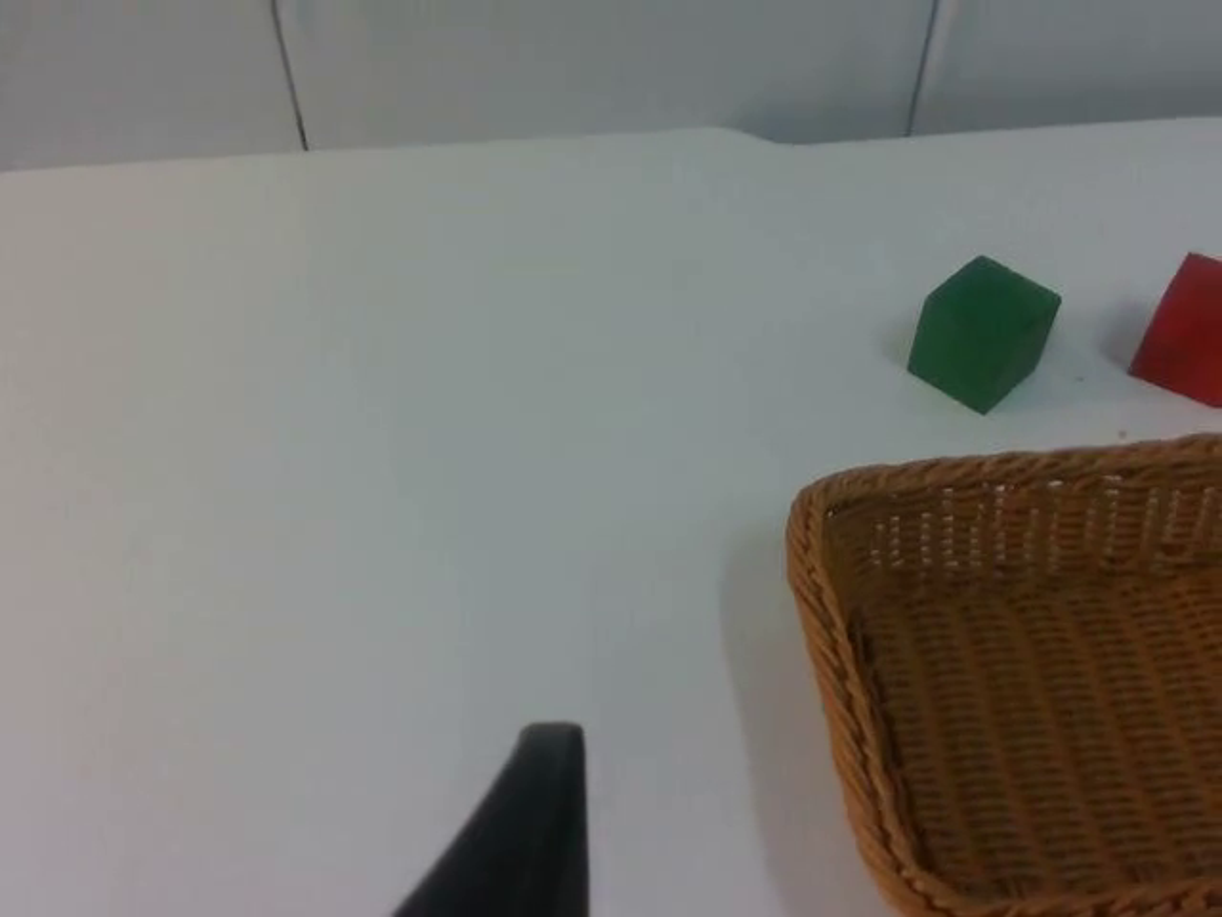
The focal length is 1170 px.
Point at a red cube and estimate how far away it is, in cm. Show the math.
Location: (1177, 358)
Edges: (1176, 272), (1176, 392)
Size in the image = 392 − 272 = 120 px
True size ≈ 6.1 cm
Depth = focal length × true size / size in the image = 1170 × 6.1 / 120 = 59.5 cm
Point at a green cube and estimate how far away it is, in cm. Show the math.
Location: (986, 323)
Edges: (948, 394), (1013, 272)
Size in the image = √((1013 − 948)² + (394 − 272)²) = 138 px
True size ≈ 6.7 cm
Depth = focal length × true size / size in the image = 1170 × 6.7 / 138 = 56.8 cm
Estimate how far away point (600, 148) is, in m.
0.759
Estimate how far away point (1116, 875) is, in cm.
43.0
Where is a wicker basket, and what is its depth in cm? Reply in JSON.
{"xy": [1012, 612], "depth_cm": 50.6}
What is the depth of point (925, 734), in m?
0.467
